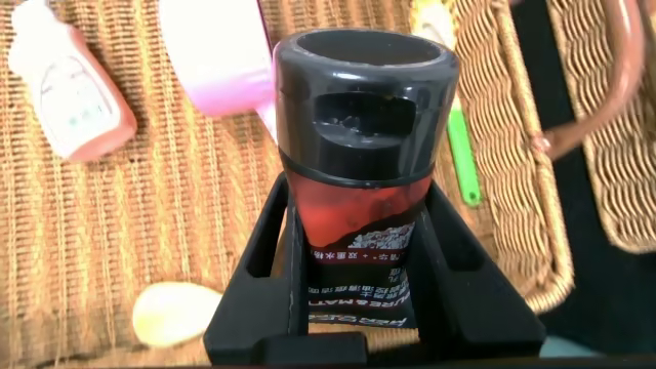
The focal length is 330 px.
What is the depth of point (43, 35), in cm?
23.2
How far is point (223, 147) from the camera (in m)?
0.257
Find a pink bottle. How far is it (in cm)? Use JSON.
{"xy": [72, 87], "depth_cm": 22.4}
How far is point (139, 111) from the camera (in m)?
0.254
